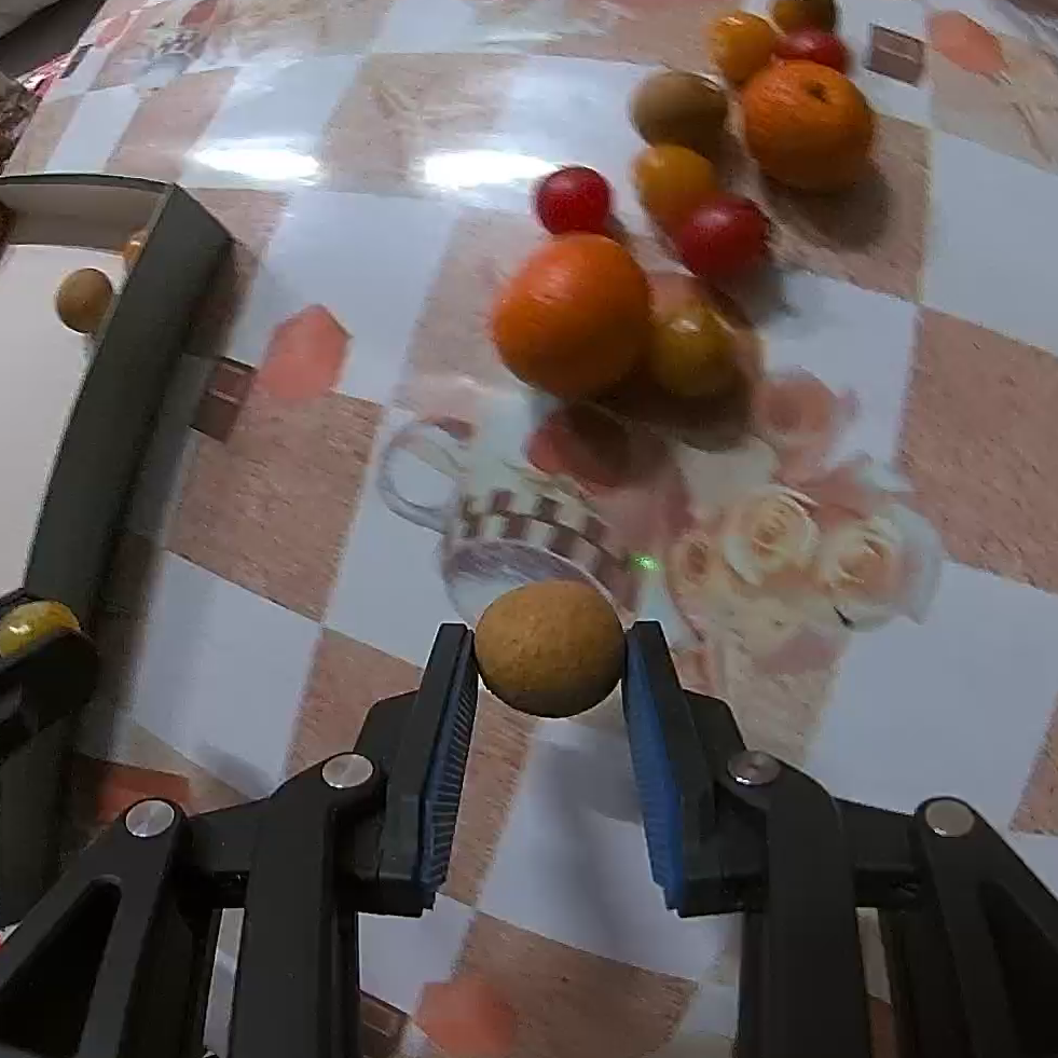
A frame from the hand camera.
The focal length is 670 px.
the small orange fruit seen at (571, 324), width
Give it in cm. Somewhere near 3.6 cm.
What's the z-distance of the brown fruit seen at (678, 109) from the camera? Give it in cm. I'd estimate 15.2 cm.
